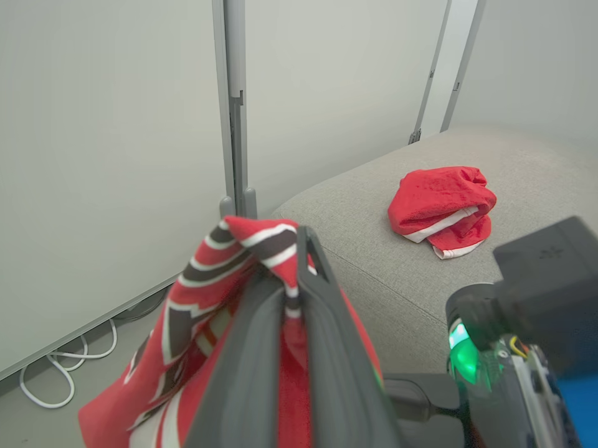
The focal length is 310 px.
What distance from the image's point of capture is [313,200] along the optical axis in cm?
59.5

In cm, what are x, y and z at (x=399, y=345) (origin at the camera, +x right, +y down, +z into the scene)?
(13.6, 16.3, 41.2)

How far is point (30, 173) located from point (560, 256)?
638 millimetres

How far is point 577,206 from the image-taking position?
59.3 cm

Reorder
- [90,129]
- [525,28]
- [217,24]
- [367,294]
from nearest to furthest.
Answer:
[367,294]
[90,129]
[217,24]
[525,28]

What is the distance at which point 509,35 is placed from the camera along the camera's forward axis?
1085 millimetres

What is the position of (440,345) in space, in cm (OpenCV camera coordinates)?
(17.5, 15.1, 37.7)

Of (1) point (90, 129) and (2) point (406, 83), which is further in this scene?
(2) point (406, 83)

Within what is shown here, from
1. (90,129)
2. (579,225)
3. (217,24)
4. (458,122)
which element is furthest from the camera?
(458,122)

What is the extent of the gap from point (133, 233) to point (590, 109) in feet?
4.902

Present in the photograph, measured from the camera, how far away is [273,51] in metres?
0.712

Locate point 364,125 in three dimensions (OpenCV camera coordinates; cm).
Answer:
(25.1, -37.9, 115.5)

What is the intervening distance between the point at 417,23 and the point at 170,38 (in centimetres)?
98.8

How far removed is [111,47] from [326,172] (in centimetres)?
76.3

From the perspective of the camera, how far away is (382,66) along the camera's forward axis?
3.491 feet

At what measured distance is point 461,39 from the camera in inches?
47.18

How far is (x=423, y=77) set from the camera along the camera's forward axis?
1.325m

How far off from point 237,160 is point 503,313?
74.8 cm

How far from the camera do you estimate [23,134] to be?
1.448ft

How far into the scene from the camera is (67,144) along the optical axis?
19.30 inches

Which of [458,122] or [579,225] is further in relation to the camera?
[458,122]

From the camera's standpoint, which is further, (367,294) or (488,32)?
(488,32)

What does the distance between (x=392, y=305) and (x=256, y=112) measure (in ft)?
1.863
